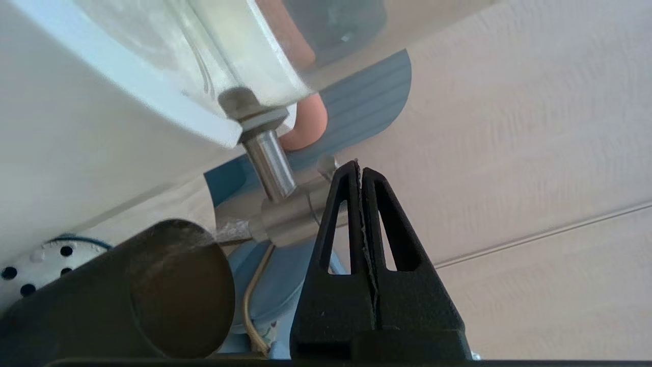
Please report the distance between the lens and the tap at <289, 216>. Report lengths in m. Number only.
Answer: 0.164
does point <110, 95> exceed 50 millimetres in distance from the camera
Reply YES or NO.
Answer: YES
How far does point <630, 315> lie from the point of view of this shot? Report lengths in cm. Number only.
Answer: 108.0
